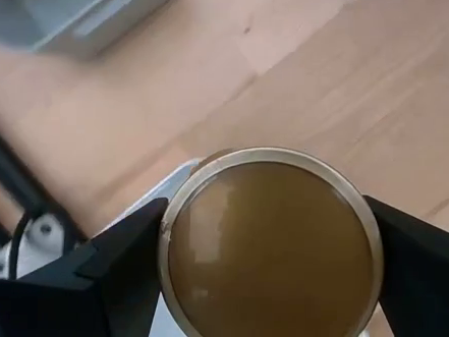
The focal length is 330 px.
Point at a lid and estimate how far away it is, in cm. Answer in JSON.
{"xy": [271, 269], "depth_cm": 8.4}
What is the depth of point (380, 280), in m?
0.082
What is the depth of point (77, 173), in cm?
29.1
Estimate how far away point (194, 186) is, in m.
0.087
